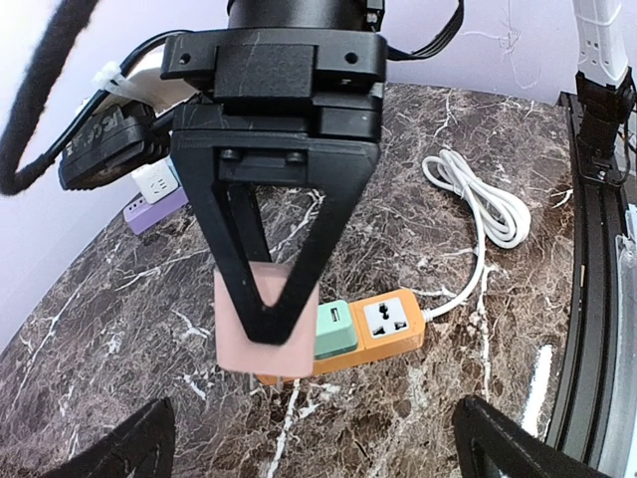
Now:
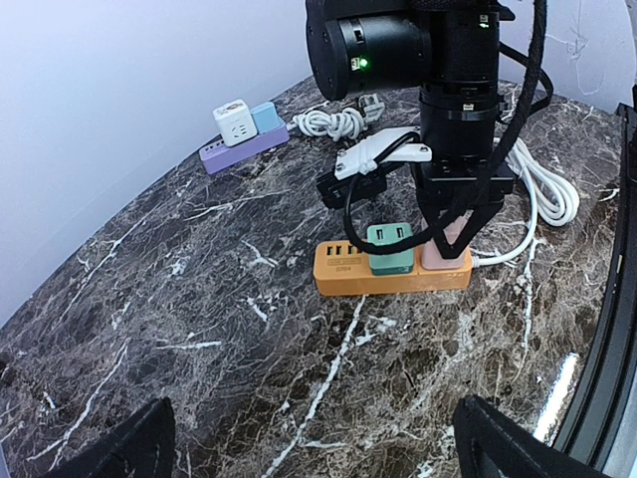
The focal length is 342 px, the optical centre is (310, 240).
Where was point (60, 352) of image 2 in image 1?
[17, 441]
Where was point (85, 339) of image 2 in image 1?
[37, 427]
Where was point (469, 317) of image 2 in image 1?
[419, 371]
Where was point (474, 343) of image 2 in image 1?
[428, 399]
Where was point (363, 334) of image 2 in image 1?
[306, 405]
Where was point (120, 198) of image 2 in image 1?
[54, 269]
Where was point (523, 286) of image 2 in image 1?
[477, 324]
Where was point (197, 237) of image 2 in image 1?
[129, 309]
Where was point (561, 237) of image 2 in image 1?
[515, 259]
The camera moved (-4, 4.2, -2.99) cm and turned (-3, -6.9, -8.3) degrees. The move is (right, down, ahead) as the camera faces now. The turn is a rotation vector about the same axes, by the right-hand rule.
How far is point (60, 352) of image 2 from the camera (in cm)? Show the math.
In image 1: (17, 441)
Lens distortion: too large to triangulate
Depth by eye ≈ 37.7 cm
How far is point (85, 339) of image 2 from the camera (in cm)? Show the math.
In image 1: (37, 427)
Lens distortion: too large to triangulate
Depth by eye ≈ 38.3 cm
